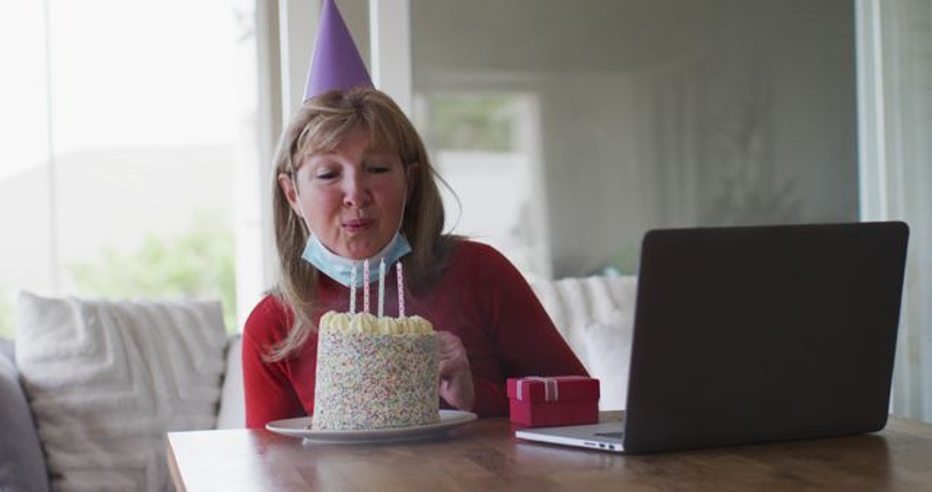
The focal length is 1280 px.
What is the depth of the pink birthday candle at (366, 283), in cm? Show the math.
Opposite edges: (366, 259), (366, 313)
True span ≈ 6.1 cm
Span in pixels = 313 - 259 = 54 px
Depth = focal length * true span / span in pixels = 1280 * 6.1 / 54 = 144.6 cm
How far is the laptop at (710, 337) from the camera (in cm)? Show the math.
Opposite edges: (515, 433), (888, 418)
True span ≈ 35.5 cm
Span in pixels = sqrt((888 - 515)^2 + (433 - 418)^2) = 373 px
Depth = focal length * true span / span in pixels = 1280 * 35.5 / 373 = 121.8 cm
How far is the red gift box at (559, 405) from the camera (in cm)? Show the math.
Opposite edges: (508, 402), (599, 401)
True span ≈ 10.3 cm
Span in pixels = sqrt((599 - 508)^2 + (402 - 401)^2) = 91 px
Depth = focal length * true span / span in pixels = 1280 * 10.3 / 91 = 144.9 cm
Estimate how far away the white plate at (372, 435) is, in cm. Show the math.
Opposite edges: (267, 430), (477, 418)
True span ≈ 22.1 cm
Span in pixels = sqrt((477 - 267)^2 + (430 - 418)^2) = 210 px
Depth = focal length * true span / span in pixels = 1280 * 22.1 / 210 = 134.7 cm
